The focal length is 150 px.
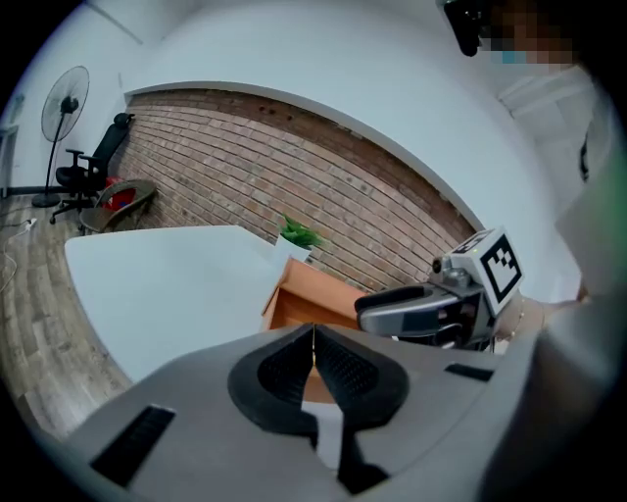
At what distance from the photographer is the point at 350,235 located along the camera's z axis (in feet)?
2.481

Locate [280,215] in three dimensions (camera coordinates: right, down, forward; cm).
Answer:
(-17.3, -18.4, 74.9)

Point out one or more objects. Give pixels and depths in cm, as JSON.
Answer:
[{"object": "box", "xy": [299, 307], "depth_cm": 24.2}]

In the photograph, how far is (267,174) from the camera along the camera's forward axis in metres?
0.713

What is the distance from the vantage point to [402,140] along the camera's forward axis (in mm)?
536

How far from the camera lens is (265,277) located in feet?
1.186

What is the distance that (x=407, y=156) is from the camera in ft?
1.890

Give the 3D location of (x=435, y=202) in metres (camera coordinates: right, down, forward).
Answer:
(0.712, -0.282, 0.702)

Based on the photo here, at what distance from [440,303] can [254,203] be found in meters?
0.827

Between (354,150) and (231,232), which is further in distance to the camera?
(354,150)

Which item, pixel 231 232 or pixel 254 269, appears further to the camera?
pixel 231 232

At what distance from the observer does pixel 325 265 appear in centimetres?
78.7

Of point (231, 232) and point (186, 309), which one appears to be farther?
point (231, 232)

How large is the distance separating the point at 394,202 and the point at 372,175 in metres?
0.182

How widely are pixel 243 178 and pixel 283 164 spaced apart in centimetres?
23.6

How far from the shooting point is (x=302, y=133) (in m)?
0.669

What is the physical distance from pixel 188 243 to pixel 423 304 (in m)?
0.451

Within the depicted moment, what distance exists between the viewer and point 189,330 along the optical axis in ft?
0.452
